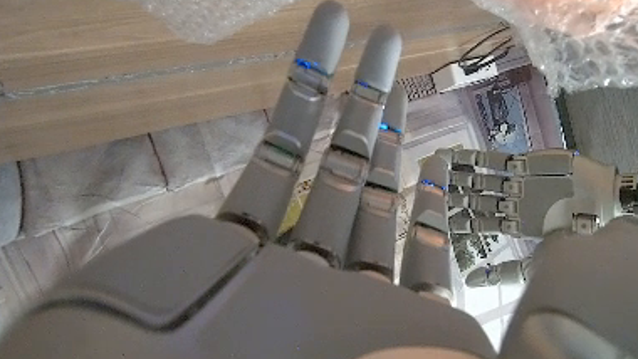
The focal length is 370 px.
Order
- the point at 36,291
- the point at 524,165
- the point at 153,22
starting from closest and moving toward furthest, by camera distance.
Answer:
the point at 153,22, the point at 524,165, the point at 36,291

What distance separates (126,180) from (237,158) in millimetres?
164

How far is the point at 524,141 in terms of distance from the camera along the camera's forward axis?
35.21 inches

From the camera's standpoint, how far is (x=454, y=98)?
2.797 feet

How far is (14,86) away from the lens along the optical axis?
352mm

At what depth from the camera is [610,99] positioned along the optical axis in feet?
5.091

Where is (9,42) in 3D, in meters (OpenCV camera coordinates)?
(-0.195, -0.081, 0.285)

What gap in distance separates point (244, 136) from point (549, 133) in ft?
2.541

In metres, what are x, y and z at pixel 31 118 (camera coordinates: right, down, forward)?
(-0.283, -0.057, 0.441)

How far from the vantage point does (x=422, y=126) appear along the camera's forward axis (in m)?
0.800

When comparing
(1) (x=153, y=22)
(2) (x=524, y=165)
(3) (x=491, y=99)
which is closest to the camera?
(1) (x=153, y=22)

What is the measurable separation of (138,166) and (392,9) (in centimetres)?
46.1

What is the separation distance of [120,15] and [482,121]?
0.801m

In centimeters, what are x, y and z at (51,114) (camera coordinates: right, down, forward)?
(-26.8, -6.1, 44.5)

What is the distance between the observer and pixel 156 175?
655 millimetres

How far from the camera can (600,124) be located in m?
1.618

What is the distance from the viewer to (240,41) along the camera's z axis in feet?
1.238

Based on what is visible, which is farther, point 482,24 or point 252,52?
point 482,24

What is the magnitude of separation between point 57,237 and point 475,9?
66.5 cm

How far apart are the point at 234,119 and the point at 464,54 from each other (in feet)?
1.524

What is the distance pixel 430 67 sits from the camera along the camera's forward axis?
77.0cm

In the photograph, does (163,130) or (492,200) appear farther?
(163,130)

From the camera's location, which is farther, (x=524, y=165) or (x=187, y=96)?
(x=187, y=96)
